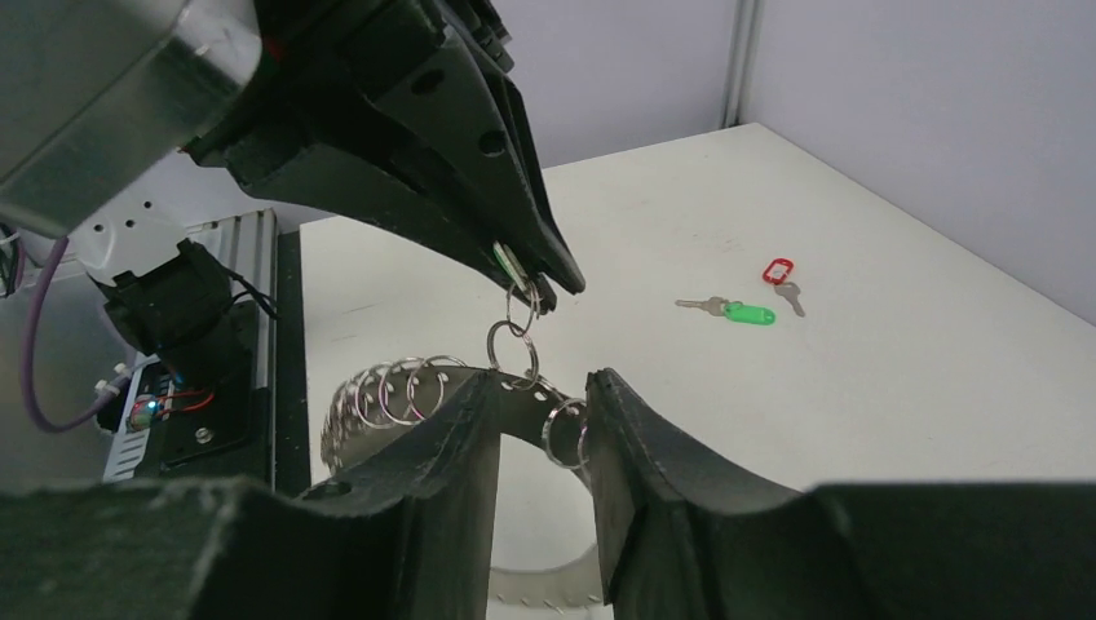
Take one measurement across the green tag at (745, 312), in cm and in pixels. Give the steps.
True size ≈ 4.8 cm
Opposite edges: (724, 310), (774, 316)
Size in the image = √((774 - 724)² + (316 - 310)²) = 50 px
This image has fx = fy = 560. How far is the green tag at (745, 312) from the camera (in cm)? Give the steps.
Depth = focal length · true size / size in the image = 560 · 4.8 / 50 = 53.8 cm
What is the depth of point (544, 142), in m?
0.835
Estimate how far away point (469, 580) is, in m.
0.091
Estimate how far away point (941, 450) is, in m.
0.428
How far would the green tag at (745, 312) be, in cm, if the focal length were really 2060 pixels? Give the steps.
Depth = focal length · true size / size in the image = 2060 · 4.8 / 50 = 197.8 cm
